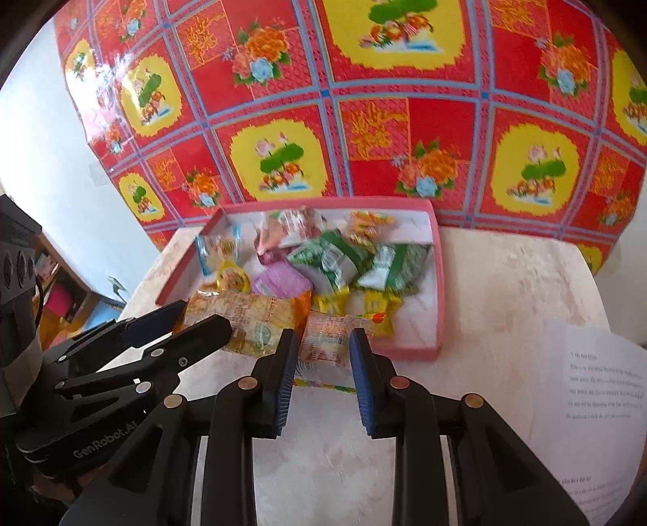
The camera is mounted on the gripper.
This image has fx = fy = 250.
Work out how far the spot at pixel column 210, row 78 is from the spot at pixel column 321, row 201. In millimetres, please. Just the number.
198

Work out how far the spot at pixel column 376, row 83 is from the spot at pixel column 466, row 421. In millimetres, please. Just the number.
239

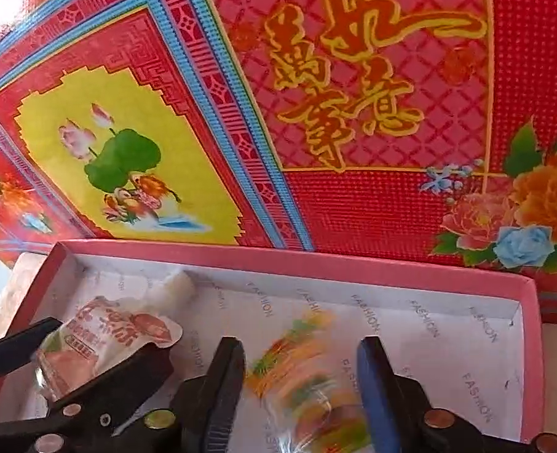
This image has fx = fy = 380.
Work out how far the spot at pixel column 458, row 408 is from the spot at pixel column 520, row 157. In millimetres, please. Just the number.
97

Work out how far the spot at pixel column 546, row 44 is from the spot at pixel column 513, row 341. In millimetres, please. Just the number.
115

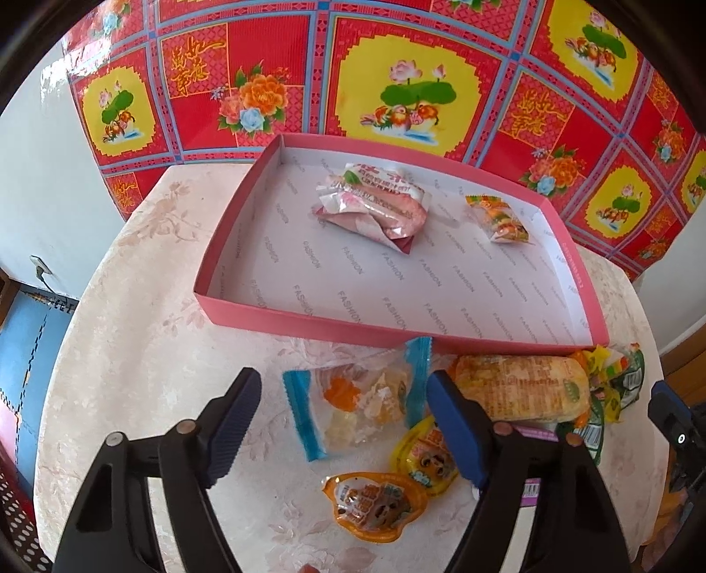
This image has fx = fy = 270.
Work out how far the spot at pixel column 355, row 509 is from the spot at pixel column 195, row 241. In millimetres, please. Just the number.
189

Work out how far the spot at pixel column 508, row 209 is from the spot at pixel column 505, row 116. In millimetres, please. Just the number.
85

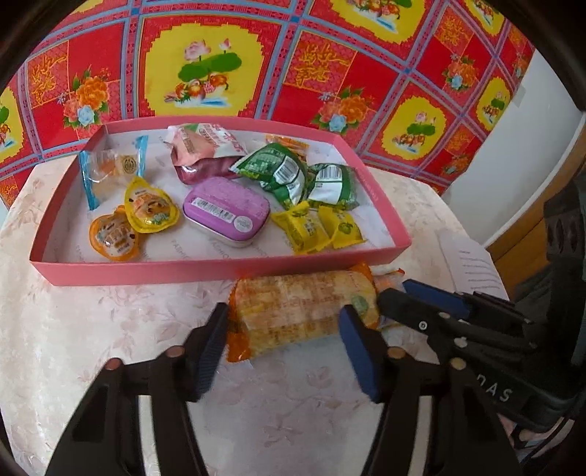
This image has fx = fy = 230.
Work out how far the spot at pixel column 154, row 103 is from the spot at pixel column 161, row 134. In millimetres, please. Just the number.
37

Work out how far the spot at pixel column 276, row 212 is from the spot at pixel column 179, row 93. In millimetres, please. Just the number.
158

